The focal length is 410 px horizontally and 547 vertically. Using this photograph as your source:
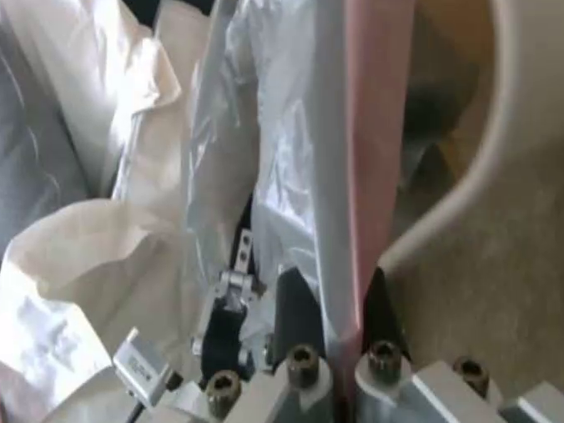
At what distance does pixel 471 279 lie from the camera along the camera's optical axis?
25.92 inches

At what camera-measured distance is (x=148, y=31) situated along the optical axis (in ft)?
2.439

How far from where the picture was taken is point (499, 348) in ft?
1.956

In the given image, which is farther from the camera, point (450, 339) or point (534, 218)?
point (450, 339)

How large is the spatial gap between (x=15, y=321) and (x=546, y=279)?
66.1 centimetres

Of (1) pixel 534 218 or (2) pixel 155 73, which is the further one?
(2) pixel 155 73

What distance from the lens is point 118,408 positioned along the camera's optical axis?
0.486 metres

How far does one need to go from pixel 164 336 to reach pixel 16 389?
0.165 metres

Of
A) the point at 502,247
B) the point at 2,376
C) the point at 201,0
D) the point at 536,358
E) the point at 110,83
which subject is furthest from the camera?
the point at 201,0

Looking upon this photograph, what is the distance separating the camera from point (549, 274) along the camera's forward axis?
1.834ft

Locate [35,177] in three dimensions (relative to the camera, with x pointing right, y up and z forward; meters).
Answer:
(-0.380, 0.039, 0.638)

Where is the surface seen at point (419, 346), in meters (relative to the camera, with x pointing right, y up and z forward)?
(0.251, -0.185, 0.730)

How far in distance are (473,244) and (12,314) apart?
2.110 feet

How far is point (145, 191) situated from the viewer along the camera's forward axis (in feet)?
2.044

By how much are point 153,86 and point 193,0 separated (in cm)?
22.0

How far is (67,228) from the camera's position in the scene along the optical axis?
0.458 metres

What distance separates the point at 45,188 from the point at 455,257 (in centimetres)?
67.4

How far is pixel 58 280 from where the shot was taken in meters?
0.415

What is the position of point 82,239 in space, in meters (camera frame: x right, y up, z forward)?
(-0.220, -0.023, 0.456)

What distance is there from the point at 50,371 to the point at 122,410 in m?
0.087

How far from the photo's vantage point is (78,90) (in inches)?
27.84

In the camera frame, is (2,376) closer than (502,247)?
Yes

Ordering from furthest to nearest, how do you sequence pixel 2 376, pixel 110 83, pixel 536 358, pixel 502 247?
pixel 110 83 → pixel 502 247 → pixel 536 358 → pixel 2 376
